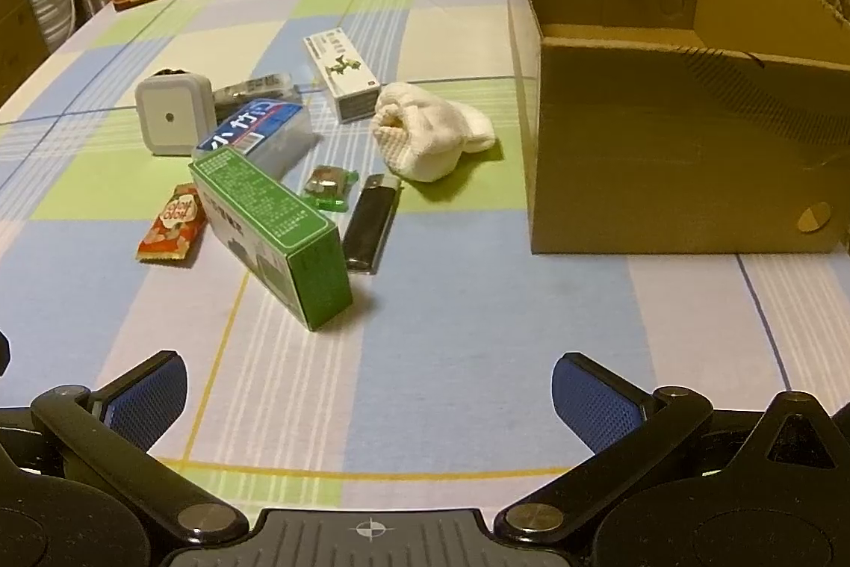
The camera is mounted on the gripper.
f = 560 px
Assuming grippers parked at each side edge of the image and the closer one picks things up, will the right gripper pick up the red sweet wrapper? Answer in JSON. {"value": "no"}
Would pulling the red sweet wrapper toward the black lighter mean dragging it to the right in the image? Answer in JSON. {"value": "yes"}
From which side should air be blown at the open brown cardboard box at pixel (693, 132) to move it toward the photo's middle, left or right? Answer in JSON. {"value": "right"}
